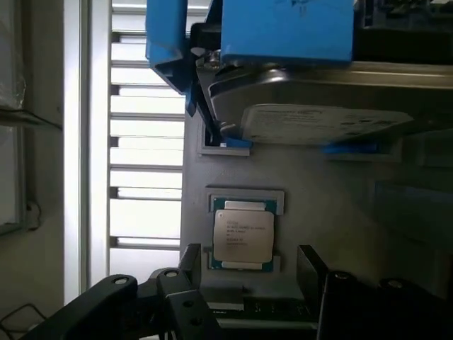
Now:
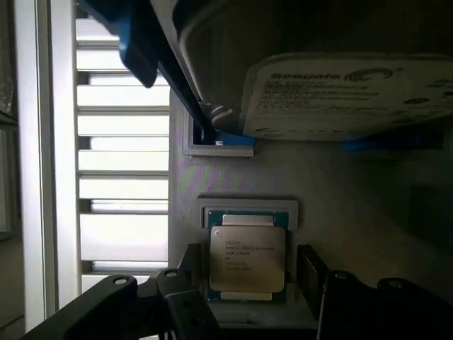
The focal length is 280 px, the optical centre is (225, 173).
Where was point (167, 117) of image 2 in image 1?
[182, 122]
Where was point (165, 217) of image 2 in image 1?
[179, 202]
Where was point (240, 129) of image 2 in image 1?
[240, 135]
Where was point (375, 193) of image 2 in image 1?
[346, 187]
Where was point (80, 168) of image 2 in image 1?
[111, 162]
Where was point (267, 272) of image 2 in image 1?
[259, 246]
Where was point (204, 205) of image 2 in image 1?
[210, 193]
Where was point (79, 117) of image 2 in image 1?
[111, 121]
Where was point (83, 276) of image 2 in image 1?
[111, 249]
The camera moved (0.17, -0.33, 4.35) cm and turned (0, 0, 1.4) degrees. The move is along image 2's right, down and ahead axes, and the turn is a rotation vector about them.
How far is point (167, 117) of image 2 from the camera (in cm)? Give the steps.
Same point in image 1: (182, 122)
Lens distortion: small
Without the rotation = (182, 122) rotated by (0, 0, -1.4) degrees = (181, 123)
Parallax in x = 181 - 167 = 14 px
Pixels from centre = 181 - 225 = -44 px
Depth = (focal length * move right - pixels from centre * move ahead) / parallax = (280 * 0.17 - (-44) * 4.35) / 14 = (47.6 - (-191.4)) / 14 = 239 / 14 = 17.1 cm
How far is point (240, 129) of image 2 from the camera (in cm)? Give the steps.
Same point in image 1: (240, 135)
Lens distortion: small
Without the rotation = (240, 135) rotated by (0, 0, -1.4) degrees = (239, 135)
Parallax in y = 135 - 129 = 6 px, too small to triangulate
Estimated depth: about 12.1 cm
